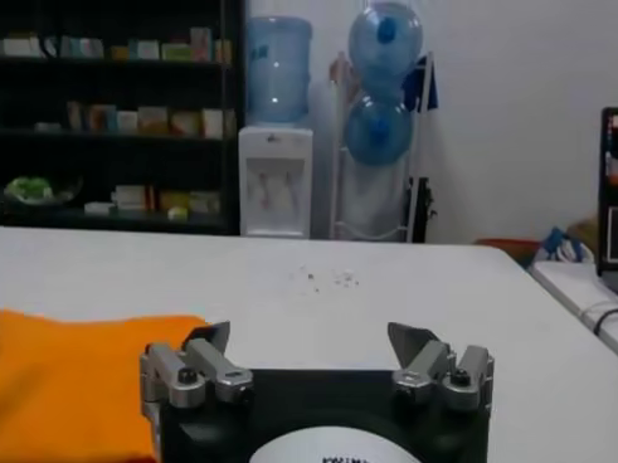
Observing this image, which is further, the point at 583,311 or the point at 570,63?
the point at 570,63

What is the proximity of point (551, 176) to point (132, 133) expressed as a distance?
192.4cm

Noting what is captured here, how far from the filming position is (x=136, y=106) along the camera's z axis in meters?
1.972

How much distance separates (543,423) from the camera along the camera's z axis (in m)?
0.364

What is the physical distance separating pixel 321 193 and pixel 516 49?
1038mm

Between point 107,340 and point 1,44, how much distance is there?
6.485ft

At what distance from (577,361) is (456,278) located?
0.662ft

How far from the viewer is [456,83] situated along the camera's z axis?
1.873m

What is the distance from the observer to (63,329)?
17.23 inches

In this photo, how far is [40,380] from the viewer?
14.34 inches

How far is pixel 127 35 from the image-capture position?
6.068ft

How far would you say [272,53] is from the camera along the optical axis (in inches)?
62.49

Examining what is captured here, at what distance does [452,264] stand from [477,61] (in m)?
1.493

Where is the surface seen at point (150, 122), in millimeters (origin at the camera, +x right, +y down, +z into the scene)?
(-729, -498, 1879)

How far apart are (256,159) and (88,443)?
141.4 centimetres

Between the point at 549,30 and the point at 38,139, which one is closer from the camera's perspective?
the point at 549,30

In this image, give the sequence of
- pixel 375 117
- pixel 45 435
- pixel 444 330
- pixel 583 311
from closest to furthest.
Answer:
1. pixel 45 435
2. pixel 444 330
3. pixel 583 311
4. pixel 375 117

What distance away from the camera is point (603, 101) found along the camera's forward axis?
1872 millimetres

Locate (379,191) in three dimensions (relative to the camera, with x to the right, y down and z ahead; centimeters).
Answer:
(33.6, -19.1, 203.3)

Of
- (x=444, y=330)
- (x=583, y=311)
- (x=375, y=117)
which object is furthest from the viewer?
(x=375, y=117)

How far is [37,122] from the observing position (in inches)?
79.18

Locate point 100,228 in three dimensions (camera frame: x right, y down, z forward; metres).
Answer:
(-1.063, -0.016, 2.064)

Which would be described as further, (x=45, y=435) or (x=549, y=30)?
(x=549, y=30)
